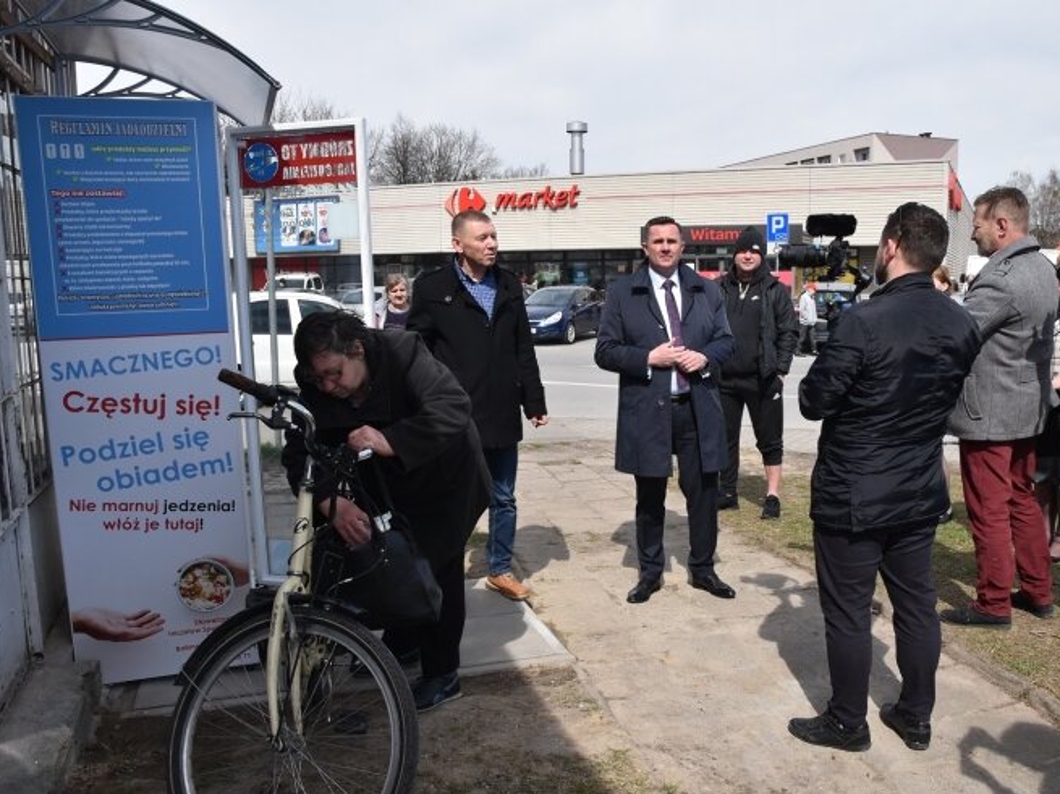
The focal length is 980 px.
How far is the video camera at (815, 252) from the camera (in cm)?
460.2
